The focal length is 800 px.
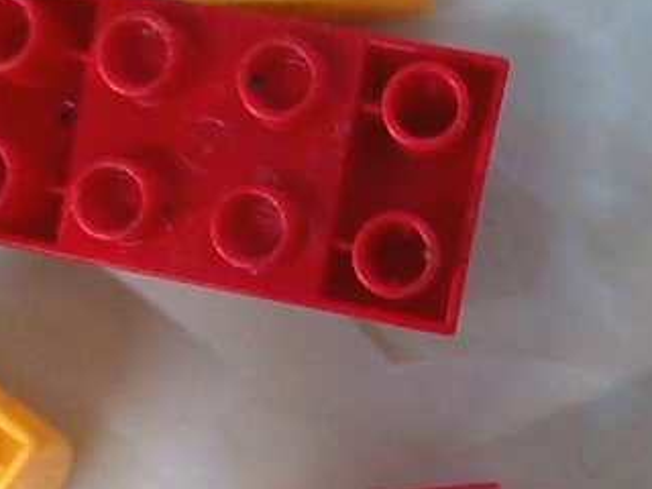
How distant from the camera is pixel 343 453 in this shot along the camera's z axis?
109mm

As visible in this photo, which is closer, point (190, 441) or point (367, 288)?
point (367, 288)

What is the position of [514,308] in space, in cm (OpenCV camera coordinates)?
(2.5, 0.9, 10.6)

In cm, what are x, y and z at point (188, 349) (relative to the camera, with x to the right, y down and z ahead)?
(-1.9, 1.5, 11.4)

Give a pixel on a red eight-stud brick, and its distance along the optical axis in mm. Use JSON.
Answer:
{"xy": [223, 149], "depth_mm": 93}

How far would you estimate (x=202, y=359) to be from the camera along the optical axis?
0.113m

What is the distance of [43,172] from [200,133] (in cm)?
2.0

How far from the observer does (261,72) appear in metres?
0.092

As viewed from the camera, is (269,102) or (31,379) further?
(31,379)

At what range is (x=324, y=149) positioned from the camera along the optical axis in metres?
0.091

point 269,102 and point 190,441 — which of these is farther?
point 190,441

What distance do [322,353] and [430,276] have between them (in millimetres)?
30

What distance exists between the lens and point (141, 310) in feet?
0.377

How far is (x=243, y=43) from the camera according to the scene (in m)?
0.093

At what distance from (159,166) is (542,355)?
0.054 m

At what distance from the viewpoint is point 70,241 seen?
0.096 m

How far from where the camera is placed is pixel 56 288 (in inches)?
4.62
